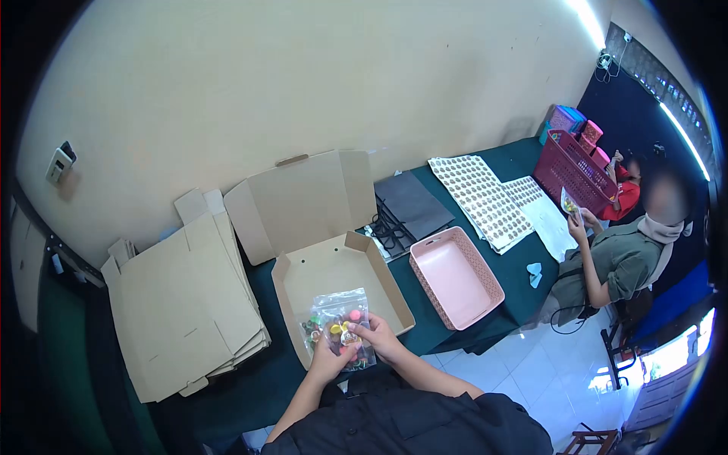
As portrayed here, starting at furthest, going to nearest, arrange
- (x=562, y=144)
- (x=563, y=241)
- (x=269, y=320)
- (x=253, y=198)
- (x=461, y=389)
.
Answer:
(x=562, y=144)
(x=563, y=241)
(x=253, y=198)
(x=269, y=320)
(x=461, y=389)

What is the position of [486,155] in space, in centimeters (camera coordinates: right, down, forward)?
(70.2, -45.1, 120.3)

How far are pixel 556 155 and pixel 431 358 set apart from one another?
145.5 cm

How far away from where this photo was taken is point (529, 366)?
132.6cm

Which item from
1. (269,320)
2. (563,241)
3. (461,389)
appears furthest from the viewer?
(563,241)

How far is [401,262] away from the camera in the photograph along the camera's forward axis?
0.790 m

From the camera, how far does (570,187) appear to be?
0.916 metres

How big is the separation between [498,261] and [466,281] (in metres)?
0.158

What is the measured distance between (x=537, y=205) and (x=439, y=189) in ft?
2.019

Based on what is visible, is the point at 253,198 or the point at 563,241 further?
the point at 563,241

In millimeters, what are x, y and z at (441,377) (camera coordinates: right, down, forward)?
(141, 279, 362)

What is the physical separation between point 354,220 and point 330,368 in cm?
55.4

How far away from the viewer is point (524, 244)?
33.37 inches

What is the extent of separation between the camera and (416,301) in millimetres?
730

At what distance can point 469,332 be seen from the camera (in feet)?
2.302

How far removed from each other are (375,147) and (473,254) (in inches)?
21.10

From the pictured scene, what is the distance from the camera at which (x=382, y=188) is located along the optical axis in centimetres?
91.7

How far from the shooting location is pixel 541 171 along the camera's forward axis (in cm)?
107.9

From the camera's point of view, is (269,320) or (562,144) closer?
(269,320)

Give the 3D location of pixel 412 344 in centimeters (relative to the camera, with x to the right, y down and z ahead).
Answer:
(13.6, 34.3, 63.9)

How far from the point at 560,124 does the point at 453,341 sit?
1795 millimetres

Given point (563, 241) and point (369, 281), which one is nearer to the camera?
point (369, 281)

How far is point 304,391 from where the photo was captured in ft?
1.140
